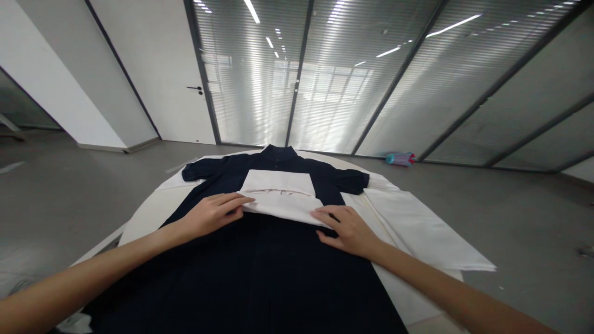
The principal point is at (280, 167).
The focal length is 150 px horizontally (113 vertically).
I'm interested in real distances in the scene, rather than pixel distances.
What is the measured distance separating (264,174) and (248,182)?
7.0cm

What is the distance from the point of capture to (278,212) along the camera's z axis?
11.57 inches

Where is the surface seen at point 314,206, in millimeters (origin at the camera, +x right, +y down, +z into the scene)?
(83, 125, 355)

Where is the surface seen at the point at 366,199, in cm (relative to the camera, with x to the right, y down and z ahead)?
(26.8, 13.3, 45.4)

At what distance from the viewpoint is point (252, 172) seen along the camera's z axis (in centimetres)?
52.9

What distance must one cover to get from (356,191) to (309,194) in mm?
171

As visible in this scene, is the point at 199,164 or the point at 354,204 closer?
the point at 354,204

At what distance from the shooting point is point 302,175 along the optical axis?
1.723 ft

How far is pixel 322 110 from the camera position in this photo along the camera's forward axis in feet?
21.483

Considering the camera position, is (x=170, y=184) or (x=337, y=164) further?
(x=337, y=164)

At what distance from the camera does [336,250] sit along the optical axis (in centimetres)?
32.1

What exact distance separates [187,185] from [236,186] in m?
0.155

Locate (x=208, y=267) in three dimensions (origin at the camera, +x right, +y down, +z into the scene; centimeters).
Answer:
(-13.7, 25.5, 28.2)

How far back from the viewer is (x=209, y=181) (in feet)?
1.559

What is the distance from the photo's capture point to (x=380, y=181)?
0.553 m

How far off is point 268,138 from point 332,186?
17.174ft

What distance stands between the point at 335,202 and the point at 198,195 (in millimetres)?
399

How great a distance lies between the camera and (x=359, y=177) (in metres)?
0.534

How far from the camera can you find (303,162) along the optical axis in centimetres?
63.6

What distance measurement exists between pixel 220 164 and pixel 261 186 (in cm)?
23.2
